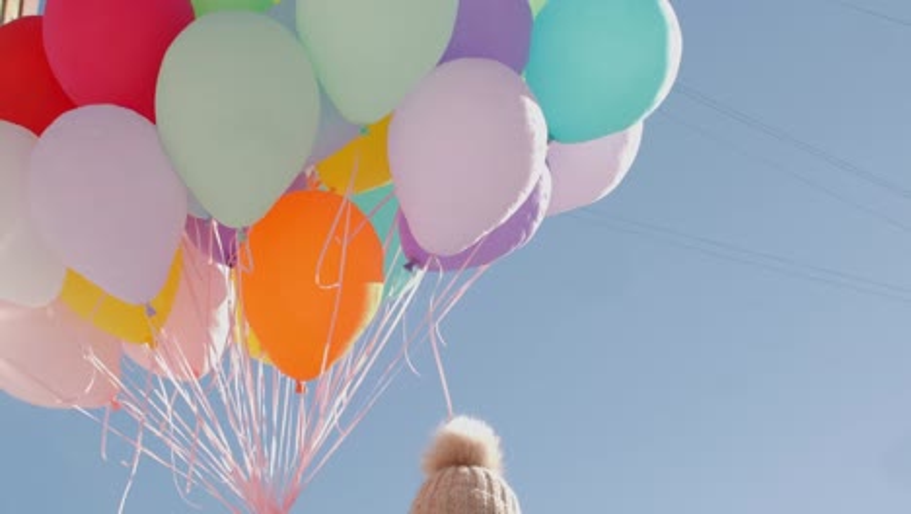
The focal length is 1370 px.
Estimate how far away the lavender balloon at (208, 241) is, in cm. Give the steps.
Endpoints: (185, 227), (237, 251)
Real size ≈ 16.3 cm
Apparent size = sqrt((237 - 185)^2 + (251 - 227)^2) = 57 px
Distance = focal length * real size / apparent size = 1370 * 16.3 / 57 = 391.8 cm
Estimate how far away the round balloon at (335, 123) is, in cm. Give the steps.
Endpoints: (322, 88), (308, 166)
Real size ≈ 21.7 cm
Apparent size = sqrt((322 - 308)^2 + (166 - 88)^2) = 79 px
Distance = focal length * real size / apparent size = 1370 * 21.7 / 79 = 376.3 cm
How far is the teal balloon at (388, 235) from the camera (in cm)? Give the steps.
Endpoints: (369, 190), (402, 291)
Real size ≈ 33.3 cm
Apparent size = sqrt((402 - 369)^2 + (291 - 190)^2) = 106 px
Distance = focal length * real size / apparent size = 1370 * 33.3 / 106 = 430.4 cm
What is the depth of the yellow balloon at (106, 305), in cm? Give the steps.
Endpoints: (59, 295), (175, 295)
Real size ≈ 34.9 cm
Apparent size = 175 - 59 = 116 px
Distance = focal length * real size / apparent size = 1370 * 34.9 / 116 = 412.2 cm
